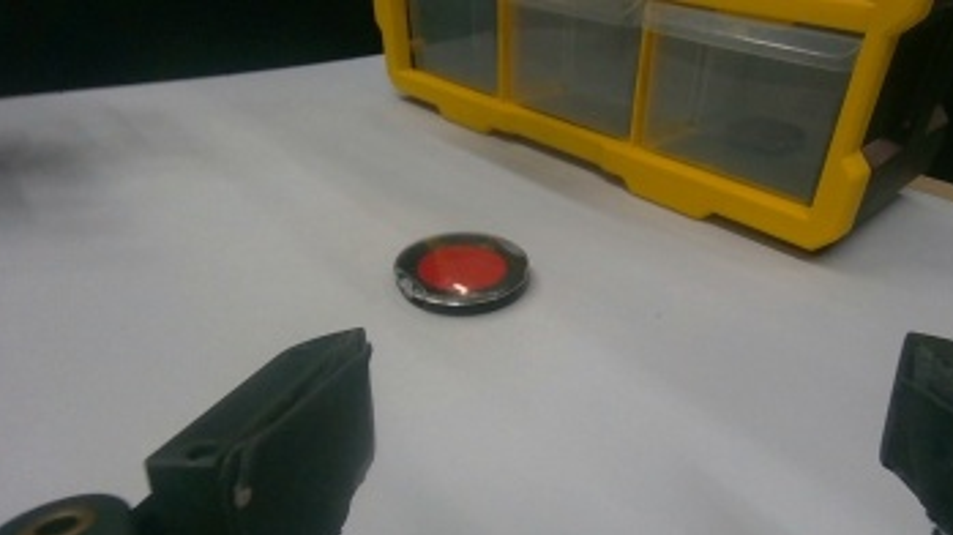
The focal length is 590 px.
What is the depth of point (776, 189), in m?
0.312
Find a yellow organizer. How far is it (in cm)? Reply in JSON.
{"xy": [711, 96], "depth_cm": 31.7}
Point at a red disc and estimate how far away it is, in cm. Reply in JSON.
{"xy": [460, 268], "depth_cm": 27.1}
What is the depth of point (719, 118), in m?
0.319
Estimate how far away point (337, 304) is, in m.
0.258
